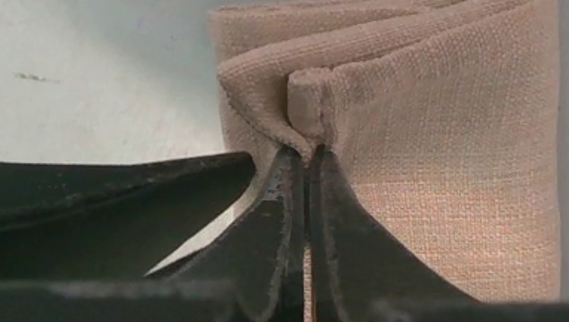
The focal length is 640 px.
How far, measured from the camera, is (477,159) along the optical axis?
0.15m

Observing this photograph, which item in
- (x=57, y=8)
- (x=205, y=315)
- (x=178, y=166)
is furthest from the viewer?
(x=57, y=8)

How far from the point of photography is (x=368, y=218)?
0.10 metres

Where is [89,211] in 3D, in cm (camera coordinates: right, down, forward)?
(-3.8, 0.9, 12.9)

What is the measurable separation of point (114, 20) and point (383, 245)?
5.30 inches

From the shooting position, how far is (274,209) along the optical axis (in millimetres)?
106

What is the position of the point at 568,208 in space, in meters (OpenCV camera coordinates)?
(0.076, 0.013, 0.170)

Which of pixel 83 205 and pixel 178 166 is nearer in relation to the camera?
pixel 83 205

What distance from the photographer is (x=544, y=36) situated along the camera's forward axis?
13.8cm

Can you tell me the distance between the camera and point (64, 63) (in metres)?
0.21

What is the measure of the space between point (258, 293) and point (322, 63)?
0.07 metres

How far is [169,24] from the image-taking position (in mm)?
189

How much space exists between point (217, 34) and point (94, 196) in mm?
58

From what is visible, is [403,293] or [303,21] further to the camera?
[303,21]

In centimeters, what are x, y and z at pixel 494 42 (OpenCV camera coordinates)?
(4.6, -2.6, 13.5)

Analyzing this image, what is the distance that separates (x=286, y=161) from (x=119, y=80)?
0.09 m

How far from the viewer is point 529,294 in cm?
16.2

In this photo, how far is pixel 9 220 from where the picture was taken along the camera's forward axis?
11.4 cm

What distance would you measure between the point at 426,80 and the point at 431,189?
0.03 metres

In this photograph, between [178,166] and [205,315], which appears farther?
[178,166]

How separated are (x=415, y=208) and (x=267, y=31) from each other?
5.6 centimetres

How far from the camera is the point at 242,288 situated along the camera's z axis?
0.250 feet

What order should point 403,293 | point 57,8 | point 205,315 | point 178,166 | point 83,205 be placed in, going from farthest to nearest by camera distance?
1. point 57,8
2. point 178,166
3. point 83,205
4. point 403,293
5. point 205,315
